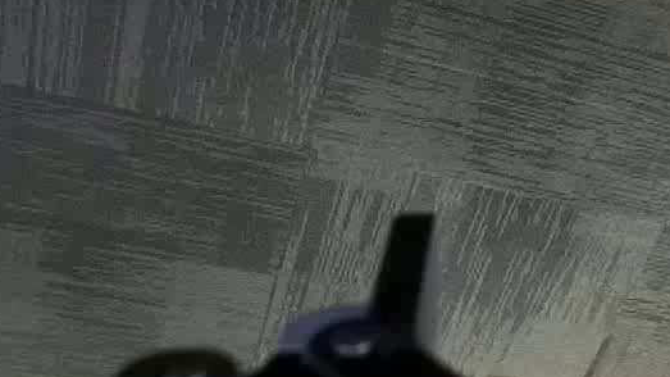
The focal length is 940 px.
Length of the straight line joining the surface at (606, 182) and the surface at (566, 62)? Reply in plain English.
Measured in 3D, the distance from the surface at (606, 182) to the surface at (566, 62) is 24.4 centimetres.
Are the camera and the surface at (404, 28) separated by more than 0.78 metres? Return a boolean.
true
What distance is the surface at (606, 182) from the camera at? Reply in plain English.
From where the picture was taken, the surface at (606, 182) is about 151.5 centimetres away.
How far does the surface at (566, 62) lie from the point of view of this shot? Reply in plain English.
Looking through the camera, the surface at (566, 62) is about 138.7 centimetres away.
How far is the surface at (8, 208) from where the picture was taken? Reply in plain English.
Seen from the camera, the surface at (8, 208) lies at a depth of 162.5 centimetres.
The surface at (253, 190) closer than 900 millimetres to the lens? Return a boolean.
false
